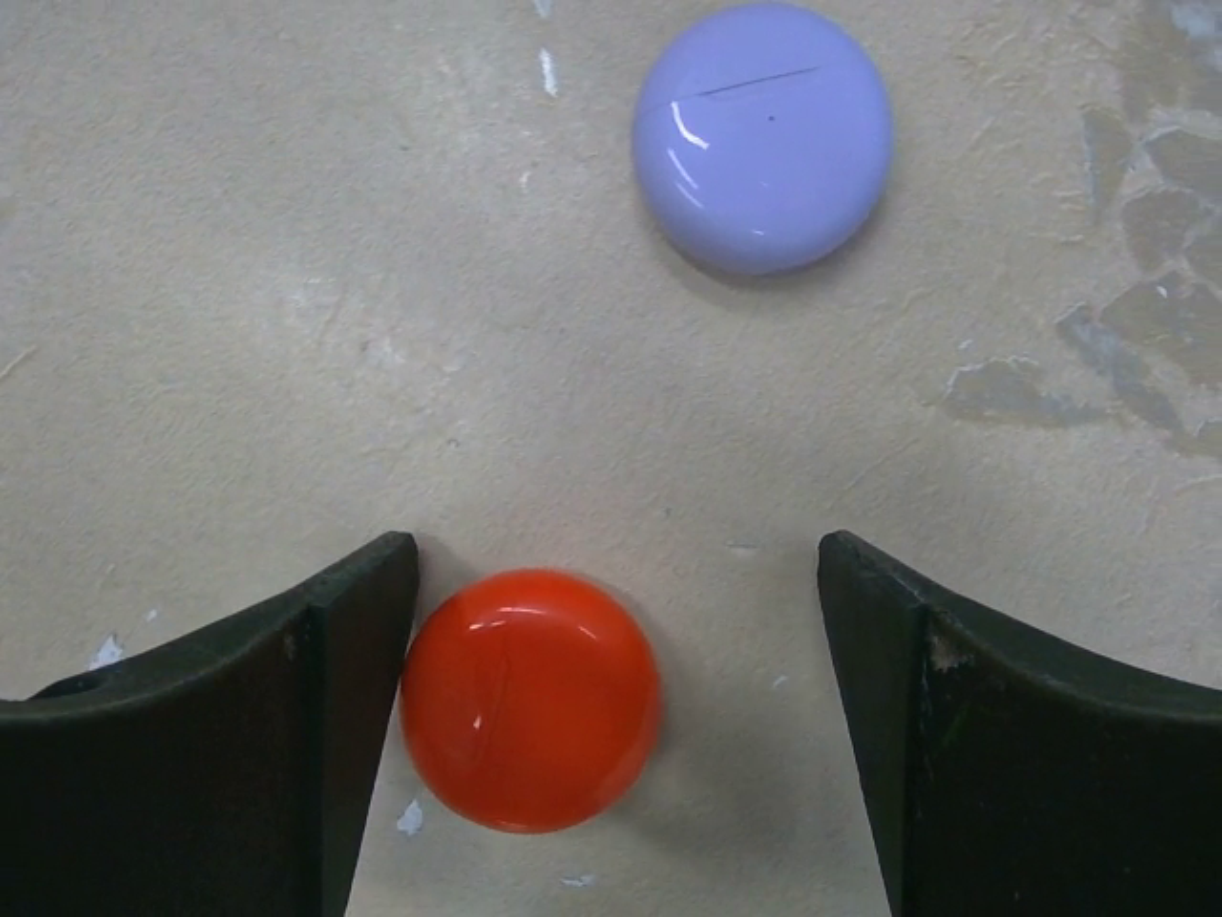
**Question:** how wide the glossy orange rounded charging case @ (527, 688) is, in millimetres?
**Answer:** Approximately 47 millimetres

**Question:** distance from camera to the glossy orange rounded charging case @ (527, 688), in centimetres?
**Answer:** Approximately 13.2 centimetres

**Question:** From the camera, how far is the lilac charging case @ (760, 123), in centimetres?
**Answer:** Approximately 13.5 centimetres

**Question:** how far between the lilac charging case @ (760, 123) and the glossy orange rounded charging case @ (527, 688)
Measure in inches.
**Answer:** Approximately 4.3 inches

